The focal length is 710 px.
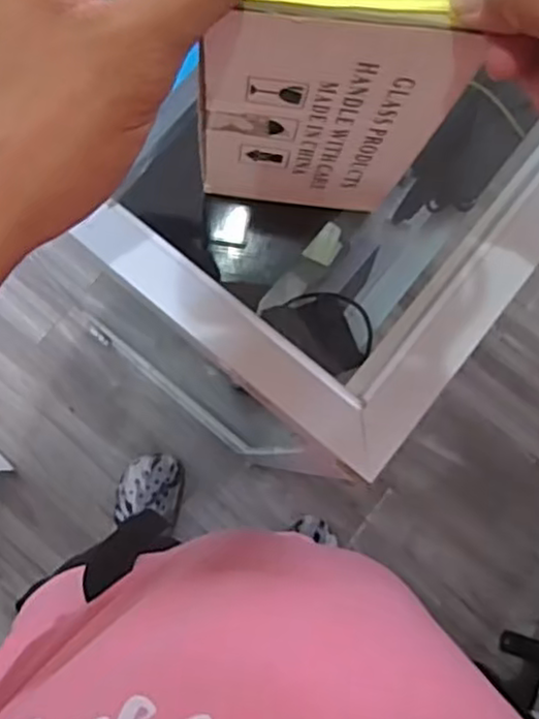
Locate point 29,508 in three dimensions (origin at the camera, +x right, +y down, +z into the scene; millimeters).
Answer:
(-464, 285, 1377)

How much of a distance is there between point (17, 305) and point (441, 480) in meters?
0.909

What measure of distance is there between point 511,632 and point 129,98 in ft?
4.699

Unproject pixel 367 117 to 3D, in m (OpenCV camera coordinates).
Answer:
(0.039, -0.096, 0.276)

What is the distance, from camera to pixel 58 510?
1380 mm

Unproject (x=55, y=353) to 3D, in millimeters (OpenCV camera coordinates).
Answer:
(-434, -13, 1418)

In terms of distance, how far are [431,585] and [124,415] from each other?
0.665m

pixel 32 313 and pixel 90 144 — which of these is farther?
pixel 32 313

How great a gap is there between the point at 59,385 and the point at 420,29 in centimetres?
129.6

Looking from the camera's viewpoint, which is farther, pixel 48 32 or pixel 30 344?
pixel 30 344

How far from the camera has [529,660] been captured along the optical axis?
4.407 feet

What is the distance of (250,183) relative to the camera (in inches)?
13.84

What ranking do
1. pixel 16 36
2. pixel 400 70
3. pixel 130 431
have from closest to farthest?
pixel 16 36 < pixel 400 70 < pixel 130 431

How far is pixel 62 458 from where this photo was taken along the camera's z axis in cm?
138.9

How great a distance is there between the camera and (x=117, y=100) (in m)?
0.171

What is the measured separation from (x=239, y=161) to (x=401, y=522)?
1.187 metres

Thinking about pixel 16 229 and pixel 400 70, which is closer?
pixel 16 229

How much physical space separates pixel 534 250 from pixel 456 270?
4.2 cm

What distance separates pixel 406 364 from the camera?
1.229 feet

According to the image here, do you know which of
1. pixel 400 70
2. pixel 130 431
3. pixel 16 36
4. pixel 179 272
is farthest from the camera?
pixel 130 431

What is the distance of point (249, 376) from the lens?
14.68 inches

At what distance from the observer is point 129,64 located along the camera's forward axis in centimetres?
16.9

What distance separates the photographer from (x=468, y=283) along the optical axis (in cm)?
38.2
